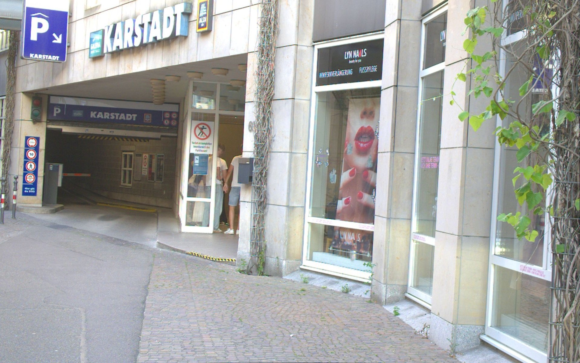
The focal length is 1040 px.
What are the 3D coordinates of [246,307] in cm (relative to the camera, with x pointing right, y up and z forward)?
(-46, -141, 1131)

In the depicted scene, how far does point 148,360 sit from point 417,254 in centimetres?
436

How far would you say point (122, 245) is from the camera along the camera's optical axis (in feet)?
62.3

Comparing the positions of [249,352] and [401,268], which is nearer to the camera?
[249,352]

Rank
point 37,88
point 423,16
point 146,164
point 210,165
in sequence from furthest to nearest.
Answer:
point 146,164, point 37,88, point 210,165, point 423,16

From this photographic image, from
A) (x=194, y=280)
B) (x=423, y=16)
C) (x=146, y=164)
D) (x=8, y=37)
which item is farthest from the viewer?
(x=146, y=164)

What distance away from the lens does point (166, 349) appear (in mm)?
8658

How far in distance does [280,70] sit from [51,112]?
586 inches

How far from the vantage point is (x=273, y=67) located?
1484cm

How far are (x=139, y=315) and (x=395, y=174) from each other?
331cm

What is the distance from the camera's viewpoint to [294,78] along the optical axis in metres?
14.6

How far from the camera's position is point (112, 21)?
22034mm

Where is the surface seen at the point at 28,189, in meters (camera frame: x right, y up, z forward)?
(-7.07, -0.31, 28.21)

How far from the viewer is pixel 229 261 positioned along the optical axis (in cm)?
1632

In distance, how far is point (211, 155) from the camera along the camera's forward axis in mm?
21213

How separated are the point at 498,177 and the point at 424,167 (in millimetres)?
2768

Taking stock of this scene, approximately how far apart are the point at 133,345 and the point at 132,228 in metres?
14.7

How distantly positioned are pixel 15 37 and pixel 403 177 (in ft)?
71.7

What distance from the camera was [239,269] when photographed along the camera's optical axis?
50.7 ft

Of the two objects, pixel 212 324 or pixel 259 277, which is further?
pixel 259 277

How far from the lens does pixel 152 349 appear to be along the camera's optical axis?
8.71 meters

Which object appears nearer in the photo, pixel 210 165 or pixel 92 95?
pixel 210 165

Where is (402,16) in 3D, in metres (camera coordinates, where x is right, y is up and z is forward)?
(1.30, 1.81, 11.70)
